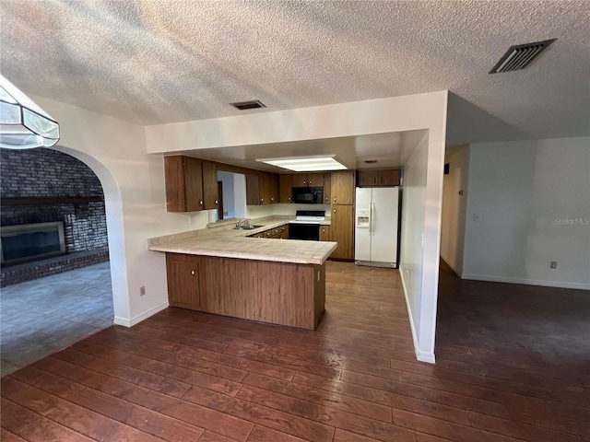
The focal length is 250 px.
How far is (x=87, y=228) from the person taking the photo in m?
6.23

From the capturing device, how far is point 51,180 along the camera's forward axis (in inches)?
210

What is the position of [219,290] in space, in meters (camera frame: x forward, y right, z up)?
(3.24, -0.96, -0.89)

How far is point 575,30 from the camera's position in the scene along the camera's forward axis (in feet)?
4.25

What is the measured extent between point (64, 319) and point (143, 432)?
8.34 ft

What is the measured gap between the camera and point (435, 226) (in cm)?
222

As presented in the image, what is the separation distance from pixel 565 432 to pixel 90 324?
4488mm

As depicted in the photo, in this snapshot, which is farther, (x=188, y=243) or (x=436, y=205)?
(x=188, y=243)

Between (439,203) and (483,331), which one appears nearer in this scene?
(439,203)

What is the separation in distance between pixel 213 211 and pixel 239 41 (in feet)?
12.0

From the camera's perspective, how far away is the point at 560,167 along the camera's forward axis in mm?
4035

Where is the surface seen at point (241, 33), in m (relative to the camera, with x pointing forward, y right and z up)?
(1.32, -0.28, 0.98)

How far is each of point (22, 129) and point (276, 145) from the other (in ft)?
6.53

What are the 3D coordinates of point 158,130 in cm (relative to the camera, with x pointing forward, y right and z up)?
(313, -169, 112)

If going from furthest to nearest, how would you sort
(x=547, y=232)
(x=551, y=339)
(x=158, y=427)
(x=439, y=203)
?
(x=547, y=232)
(x=551, y=339)
(x=439, y=203)
(x=158, y=427)

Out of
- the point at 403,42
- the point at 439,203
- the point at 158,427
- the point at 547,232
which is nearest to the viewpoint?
the point at 403,42

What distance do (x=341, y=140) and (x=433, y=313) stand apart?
1.85 metres

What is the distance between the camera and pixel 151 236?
3.28m

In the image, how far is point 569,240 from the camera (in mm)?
4074

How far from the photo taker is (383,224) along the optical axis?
5.23 m

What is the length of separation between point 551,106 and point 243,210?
4.80m

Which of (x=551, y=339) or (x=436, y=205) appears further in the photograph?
(x=551, y=339)

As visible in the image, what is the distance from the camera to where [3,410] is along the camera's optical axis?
1839 mm
